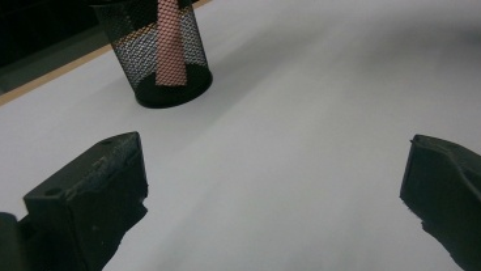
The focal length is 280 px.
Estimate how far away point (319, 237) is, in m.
0.15
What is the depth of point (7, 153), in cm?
25.8
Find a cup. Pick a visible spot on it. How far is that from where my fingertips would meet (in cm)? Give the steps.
Where the fingertips would meet: pixel (279, 173), depth ≈ 11.2 cm
Cup: pixel (162, 55), depth ≈ 25.6 cm
Ahead = object depth − fingertip depth = 25.6 − 11.2 = 14.4 cm
Right of the fingertips ≈ -9.2 cm
Down from the fingertips ≈ -9.8 cm
Distance = √(ahead² + right² + down²) = √(14.4² + (-9.2)² + (-9.8)²) = 19.7 cm
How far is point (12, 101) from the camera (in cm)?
34.5
